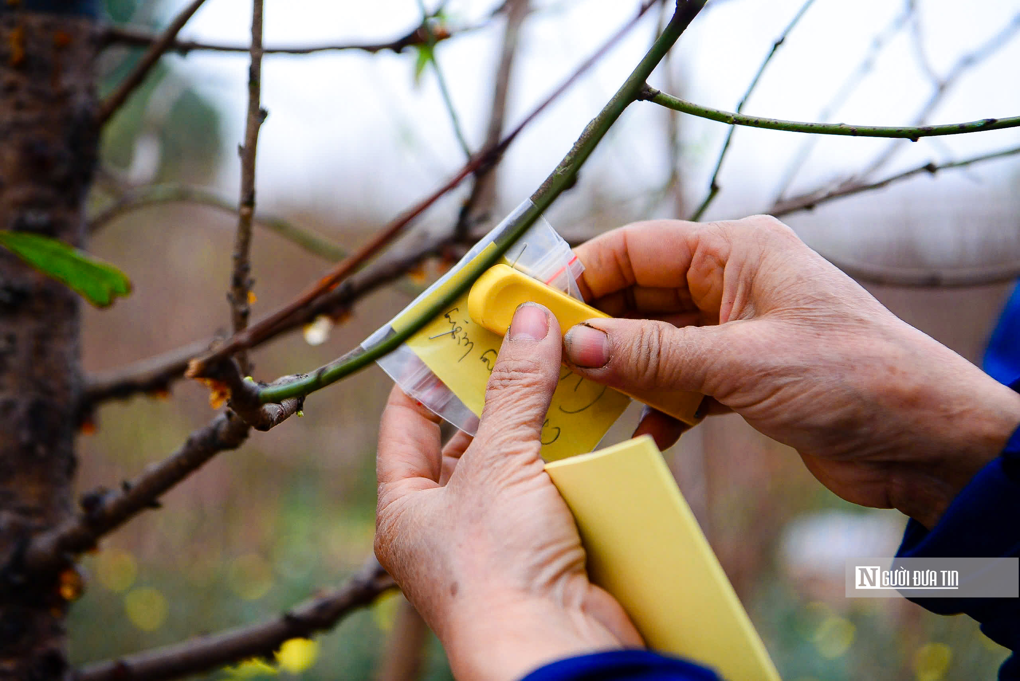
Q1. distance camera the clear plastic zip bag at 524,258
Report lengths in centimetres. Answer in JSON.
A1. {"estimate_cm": 27.0}

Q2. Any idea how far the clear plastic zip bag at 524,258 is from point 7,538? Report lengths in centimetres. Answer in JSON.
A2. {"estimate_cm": 20.9}

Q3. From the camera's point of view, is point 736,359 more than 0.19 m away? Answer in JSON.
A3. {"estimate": true}

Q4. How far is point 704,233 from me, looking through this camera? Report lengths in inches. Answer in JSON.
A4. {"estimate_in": 11.2}

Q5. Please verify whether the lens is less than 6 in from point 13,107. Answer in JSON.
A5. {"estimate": false}

